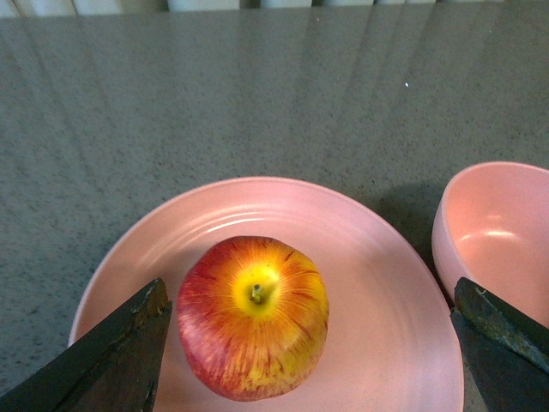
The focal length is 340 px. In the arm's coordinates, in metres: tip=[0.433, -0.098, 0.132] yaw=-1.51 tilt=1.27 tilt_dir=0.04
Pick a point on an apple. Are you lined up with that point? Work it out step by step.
Apple: pixel (254, 318)
Where the gripper would land if lowered straight down: (286, 335)
Gap right in the picture ≈ -0.013 m
Gap up in the picture ≈ 0.007 m
Picture right, in the arm's axes = (cos(yaw), sin(yaw)) = (cos(-1.51), sin(-1.51)) = (0.061, -0.998)
Picture up, in the arm's axes = (-sin(yaw), cos(yaw)) = (0.998, 0.061)
Move = gap right × picture right + gap up × picture up = -0.013 × (0.061, -0.998) + 0.007 × (0.998, 0.061) = (0.006, 0.013) m
Target = tip + move = (0.433, -0.098) + (0.006, 0.013) = (0.439, -0.085) m
Distance to move = √(0.006² + 0.013²) = 0.014 m
Lined up (within 0.02 m)? 0.014 < 0.02, so yes
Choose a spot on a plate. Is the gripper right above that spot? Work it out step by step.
Plate: pixel (377, 301)
Where the gripper would land if lowered straight down: (286, 335)
Gap right in the picture ≈ 0.065 m
Gap up in the picture ≈ 0.049 m
Picture right, in the arm's axes = (cos(yaw), sin(yaw)) = (cos(-1.51), sin(-1.51)) = (0.061, -0.998)
Picture up, in the arm's axes = (-sin(yaw), cos(yaw)) = (0.998, 0.061)
Move = gap right × picture right + gap up × picture up = 0.065 × (0.061, -0.998) + 0.049 × (0.998, 0.061) = (0.053, -0.062) m
Target = tip + move = (0.433, -0.098) + (0.053, -0.062) = (0.486, -0.160) m
Distance to move = √(0.053² + (-0.062)²) = 0.082 m
Lined up (within 0.02 m)? 0.082 ≥ 0.02, so no
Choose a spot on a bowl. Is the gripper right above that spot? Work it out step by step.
Bowl: pixel (494, 240)
Where the gripper would land if lowered straight down: (286, 335)
Gap right in the picture ≈ 0.168 m
Gap up in the picture ≈ 0.106 m
Picture right, in the arm's axes = (cos(yaw), sin(yaw)) = (cos(-1.51), sin(-1.51)) = (0.061, -0.998)
Picture up, in the arm's axes = (-sin(yaw), cos(yaw)) = (0.998, 0.061)
Move = gap right × picture right + gap up × picture up = 0.168 × (0.061, -0.998) + 0.106 × (0.998, 0.061) = (0.116, -0.161) m
Target = tip + move = (0.433, -0.098) + (0.116, -0.161) = (0.549, -0.259) m
Distance to move = √(0.116² + (-0.161)²) = 0.198 m
Lined up (within 0.02 m)? 0.198 ≥ 0.02, so no
